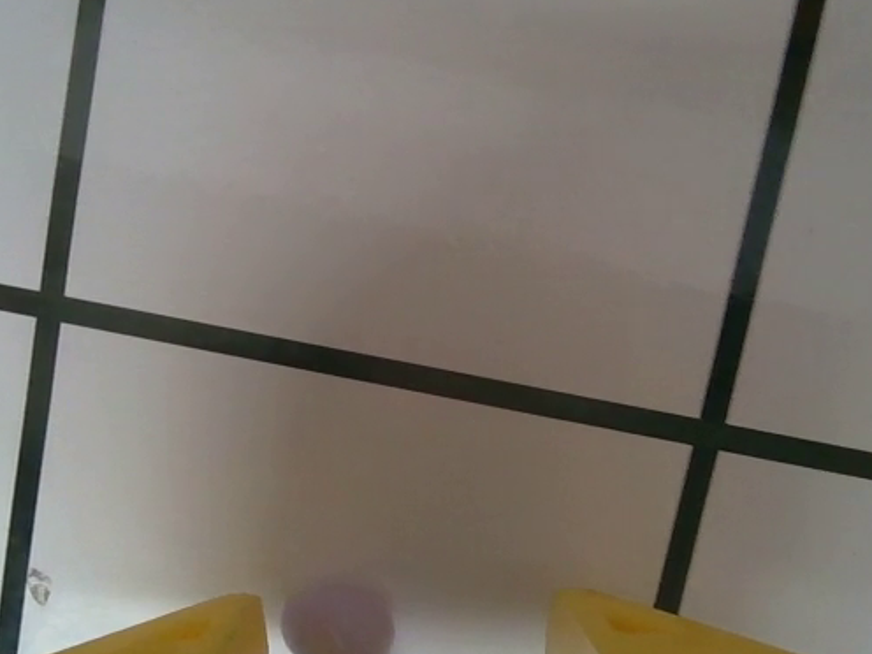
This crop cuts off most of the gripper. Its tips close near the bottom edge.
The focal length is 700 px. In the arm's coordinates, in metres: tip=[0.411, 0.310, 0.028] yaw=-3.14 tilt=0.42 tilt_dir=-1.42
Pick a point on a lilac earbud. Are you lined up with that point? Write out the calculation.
Lilac earbud: at (343, 635)
Where the gripper would land: (409, 593)
Error right in the image ~ -0.011 m
Error up in the image ~ -0.007 m
Image right, in the arm's axes = (cos(yaw), sin(yaw)) = (cos(-3.14), sin(-3.14)) = (-1.000, -0.002)
Image up, in the arm's axes = (-sin(yaw), cos(yaw)) = (0.002, -1.000)
Move = error right * image right + error up * image up = -0.011 * (-1.000, -0.002) + (-0.007) * (0.002, -1.000) = (0.011, 0.007) m
Goal = tip + move = (0.411, 0.310) + (0.011, 0.007) = (0.422, 0.317) m
Distance to move = sqrt(0.011**2 + 0.007**2) = 0.013 m
Lined up (within 0.02 m)? 0.013 < 0.02, so yes
